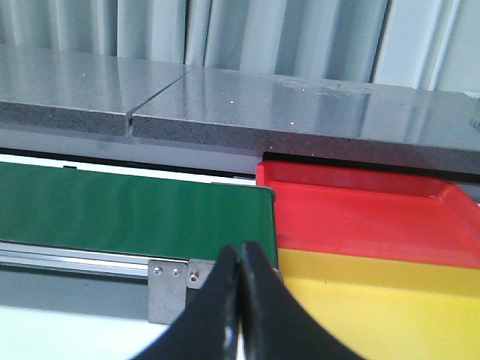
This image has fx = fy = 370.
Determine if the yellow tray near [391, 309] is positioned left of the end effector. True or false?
false
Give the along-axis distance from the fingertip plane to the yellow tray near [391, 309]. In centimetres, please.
20.3
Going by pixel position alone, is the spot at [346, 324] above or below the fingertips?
below
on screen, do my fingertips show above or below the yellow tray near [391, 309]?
above
